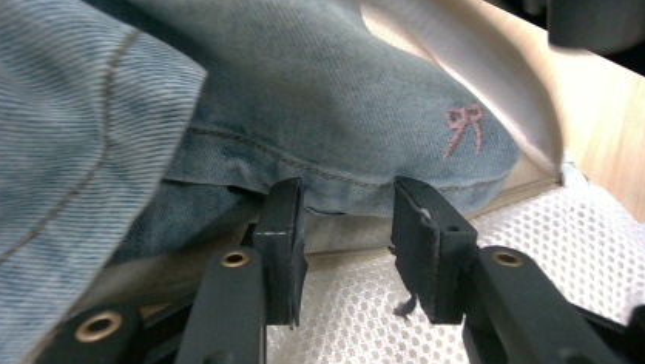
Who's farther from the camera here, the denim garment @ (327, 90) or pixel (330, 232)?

pixel (330, 232)

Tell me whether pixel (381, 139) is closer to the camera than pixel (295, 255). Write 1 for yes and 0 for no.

0

